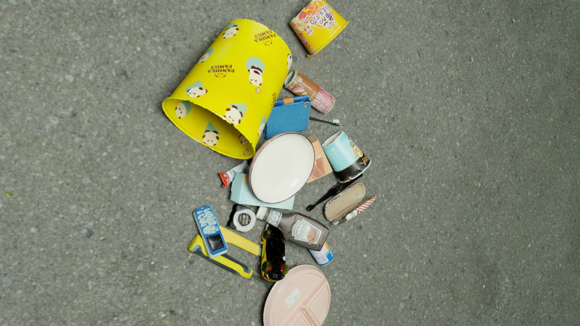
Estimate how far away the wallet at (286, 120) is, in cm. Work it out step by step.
Opposite edges: (267, 119), (309, 119)
True span parallel to the image plane ≈ 11.2 cm
Span in pixels = 309 − 267 = 42 px
Focal length ≈ 420 px
Depth = focal length × true span / span in pixels = 420 × 11.2 / 42 = 112.0 cm
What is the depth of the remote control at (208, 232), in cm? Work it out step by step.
Opposite edges: (201, 207), (219, 255)
True span parallel to the image plane ≈ 12.8 cm
Span in pixels = √((219 − 201)² + (255 − 207)²) = 51 px
Depth = focal length × true span / span in pixels = 420 × 12.8 / 51 = 105.4 cm
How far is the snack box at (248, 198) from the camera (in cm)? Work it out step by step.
Opposite edges: (231, 185), (293, 206)
True span parallel to the image plane ≈ 16.9 cm
Span in pixels = √((293 − 231)² + (206 − 185)²) = 65 px
Depth = focal length × true span / span in pixels = 420 × 16.9 / 65 = 109.2 cm
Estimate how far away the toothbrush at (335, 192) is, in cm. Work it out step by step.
Opposite edges: (310, 210), (361, 174)
True span parallel to the image plane ≈ 18.3 cm
Span in pixels = √((361 − 310)² + (210 − 174)²) = 62 px
Depth = focal length × true span / span in pixels = 420 × 18.3 / 62 = 124.0 cm
